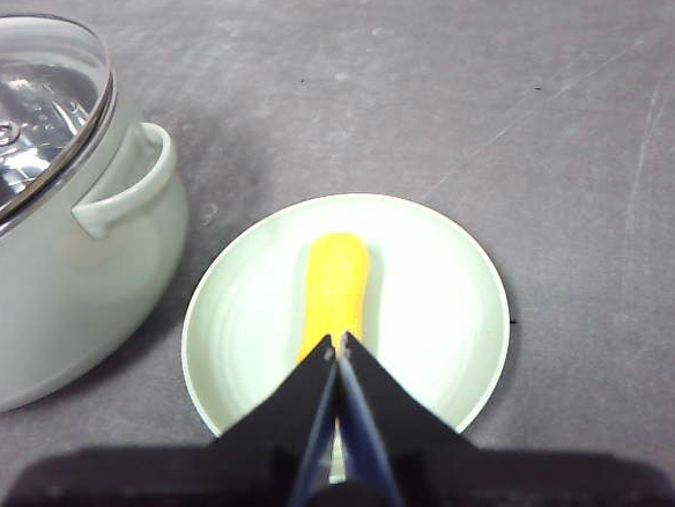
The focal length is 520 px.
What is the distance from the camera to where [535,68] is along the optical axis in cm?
48.2

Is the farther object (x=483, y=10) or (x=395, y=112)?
(x=483, y=10)

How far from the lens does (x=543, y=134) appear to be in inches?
16.82

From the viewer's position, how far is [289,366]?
325mm

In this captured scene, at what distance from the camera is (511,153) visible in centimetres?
41.9

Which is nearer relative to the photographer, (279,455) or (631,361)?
(279,455)

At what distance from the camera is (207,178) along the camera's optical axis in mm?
452

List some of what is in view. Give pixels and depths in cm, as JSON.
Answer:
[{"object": "plate", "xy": [444, 306], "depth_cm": 33.5}, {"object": "corn", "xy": [335, 288], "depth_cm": 31.5}]

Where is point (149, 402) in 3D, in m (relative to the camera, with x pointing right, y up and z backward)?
(-0.117, -0.093, -0.329)

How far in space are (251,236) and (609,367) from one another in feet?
0.792

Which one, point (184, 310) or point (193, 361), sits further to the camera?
point (184, 310)

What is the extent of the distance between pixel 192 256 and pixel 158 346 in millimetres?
77

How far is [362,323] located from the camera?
31.8cm

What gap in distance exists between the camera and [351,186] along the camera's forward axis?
42.2 cm

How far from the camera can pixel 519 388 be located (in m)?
0.301

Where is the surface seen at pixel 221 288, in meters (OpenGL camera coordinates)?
(-0.079, -0.024, -0.354)

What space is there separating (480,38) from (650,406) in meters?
0.386

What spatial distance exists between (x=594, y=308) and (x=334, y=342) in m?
0.171
